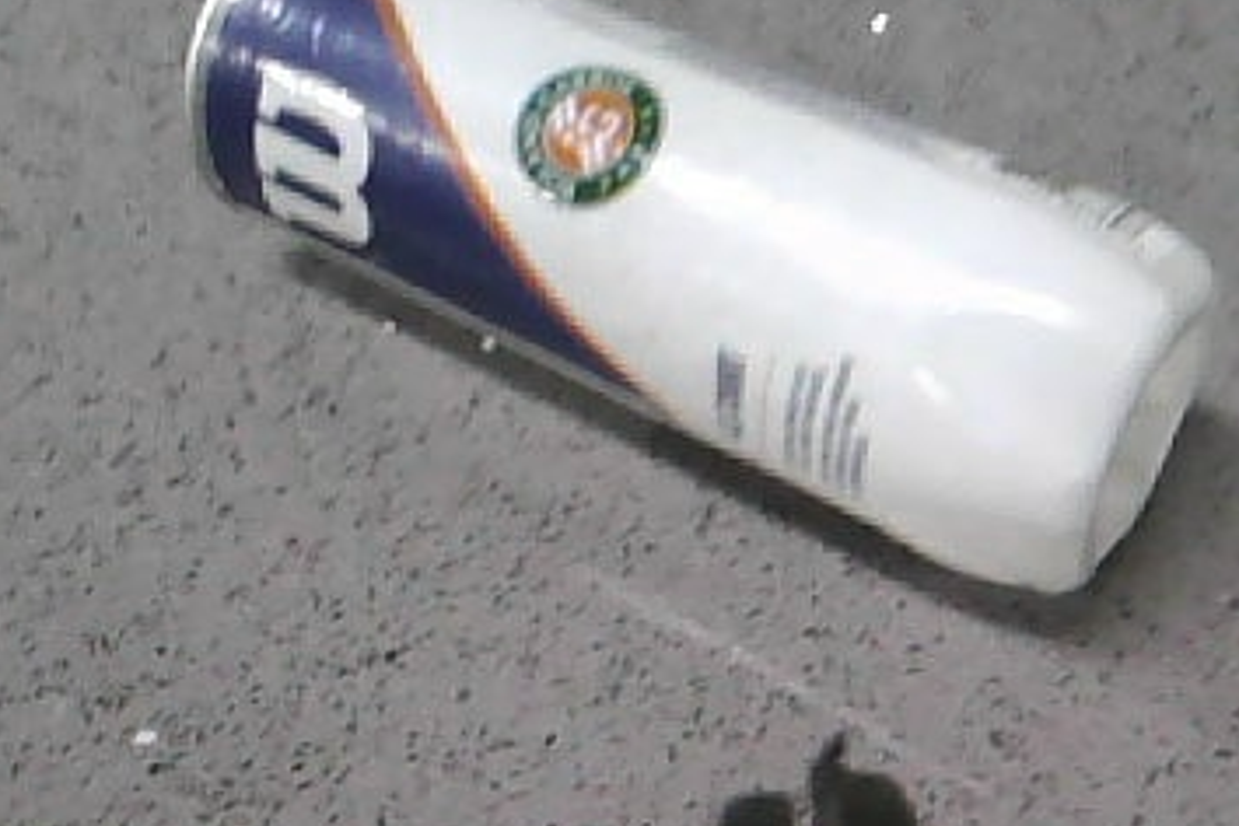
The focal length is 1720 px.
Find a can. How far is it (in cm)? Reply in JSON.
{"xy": [946, 341], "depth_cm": 30.1}
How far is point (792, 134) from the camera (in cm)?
32.5
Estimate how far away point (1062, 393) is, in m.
0.29
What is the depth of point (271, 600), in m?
0.34
